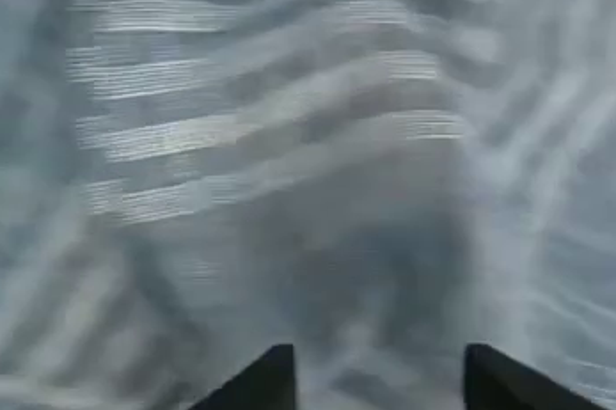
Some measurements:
**Question:** Sideways, where's the cloth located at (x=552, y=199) compared to the fingertips?
A) 66mm to the left B) 66mm to the right
**Answer:** B

**Question:** Tell me whether the jaws would still fall short of the cloth once pushed 40mm along their axis.
A) Yes B) No
**Answer:** A

